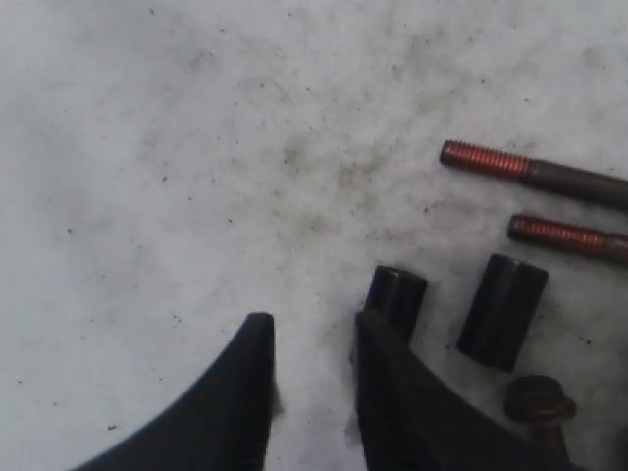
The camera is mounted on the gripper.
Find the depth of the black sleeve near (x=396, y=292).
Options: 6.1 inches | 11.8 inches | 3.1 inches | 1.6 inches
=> 6.1 inches
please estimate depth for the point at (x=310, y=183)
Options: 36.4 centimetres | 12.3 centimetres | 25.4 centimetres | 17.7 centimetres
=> 17.7 centimetres
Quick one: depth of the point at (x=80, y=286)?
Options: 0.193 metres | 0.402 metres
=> 0.193 metres
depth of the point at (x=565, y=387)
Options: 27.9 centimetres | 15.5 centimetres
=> 15.5 centimetres
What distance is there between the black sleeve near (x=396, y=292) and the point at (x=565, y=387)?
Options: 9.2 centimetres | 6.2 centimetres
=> 6.2 centimetres
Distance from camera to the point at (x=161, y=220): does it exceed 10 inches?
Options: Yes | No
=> No
